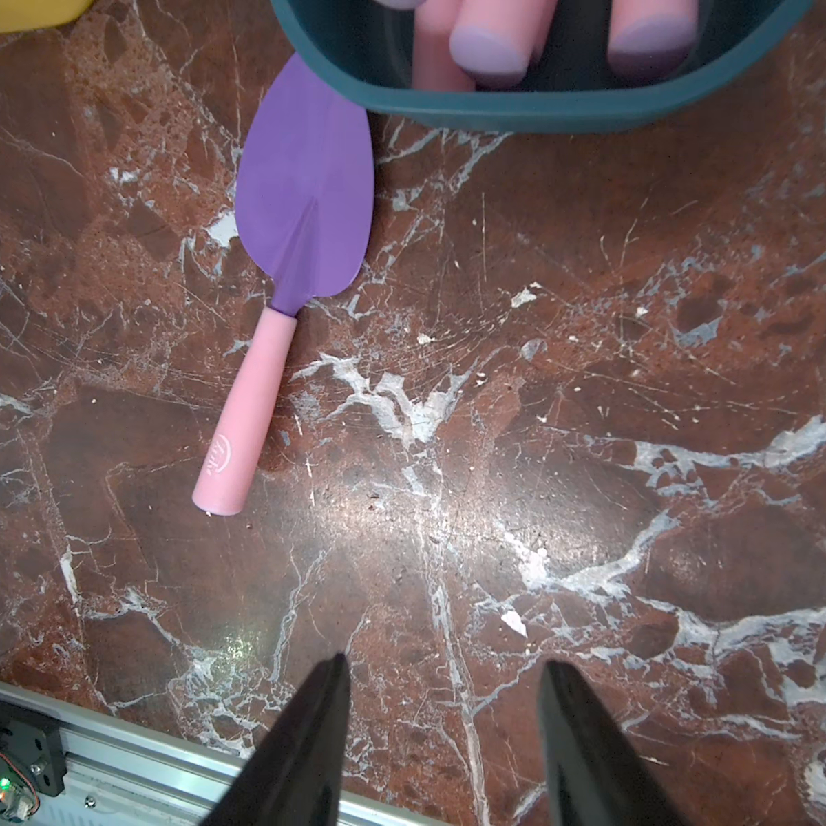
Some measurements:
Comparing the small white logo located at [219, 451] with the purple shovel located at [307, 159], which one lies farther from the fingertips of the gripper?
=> the purple shovel
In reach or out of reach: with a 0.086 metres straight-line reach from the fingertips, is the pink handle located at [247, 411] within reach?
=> no
